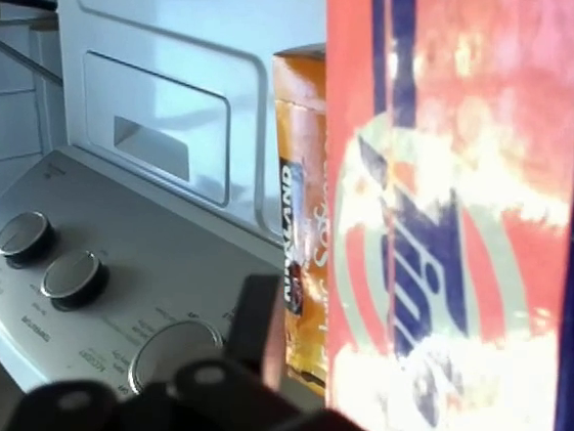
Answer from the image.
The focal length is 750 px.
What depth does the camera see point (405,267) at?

about 18.5 centimeters

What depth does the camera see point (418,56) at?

about 16.3 centimeters

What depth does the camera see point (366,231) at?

about 20.1 centimeters

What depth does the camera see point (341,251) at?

about 21.8 centimeters

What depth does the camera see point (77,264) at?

about 62.2 centimeters

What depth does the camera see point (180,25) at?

about 61.6 centimeters

